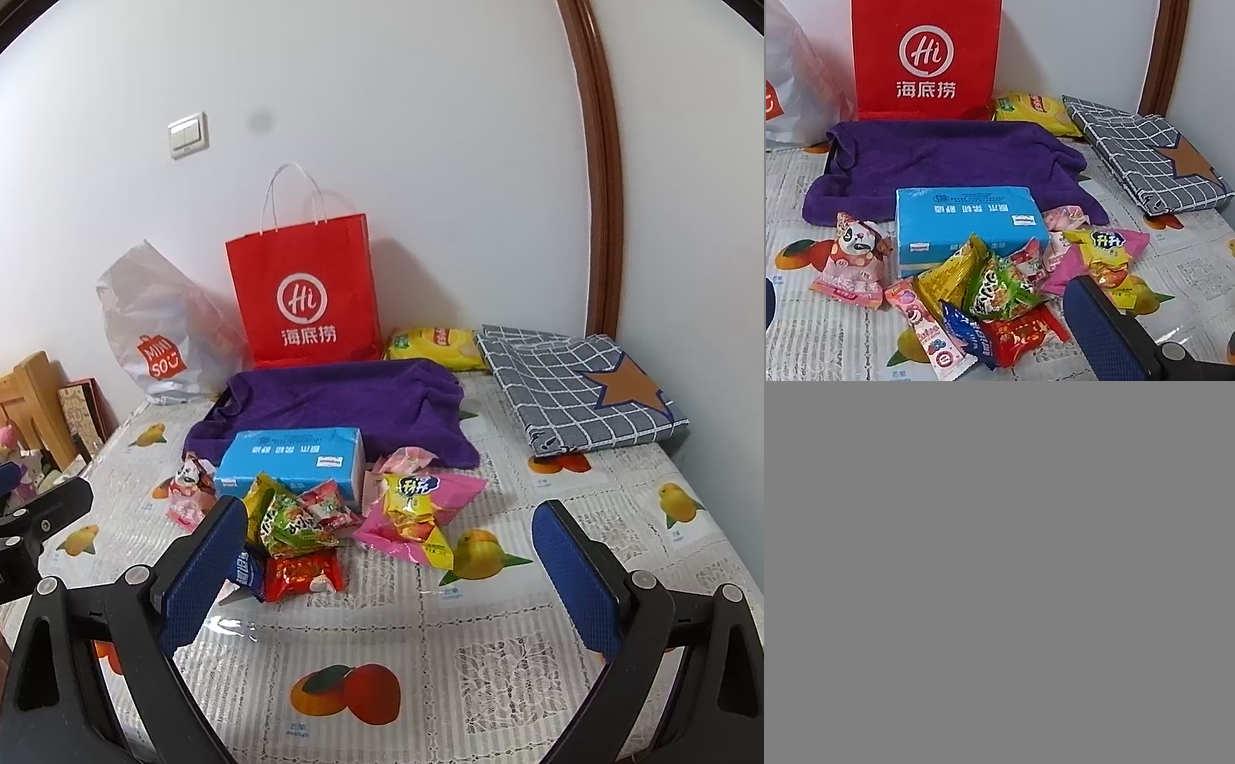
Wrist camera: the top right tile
camera distance: the snacks @ (981, 289) less than pixel (864, 185)?
A) No B) Yes
B) Yes
how far away is the table @ (823, 356) from the camera in this shot
A) 24.8 centimetres B) 42.5 centimetres
A) 24.8 centimetres
How much depth separates the pink stick pack @ (934, 334) from the blue box @ (967, 228)?
A) 6.4 centimetres B) 4.5 centimetres
A) 6.4 centimetres
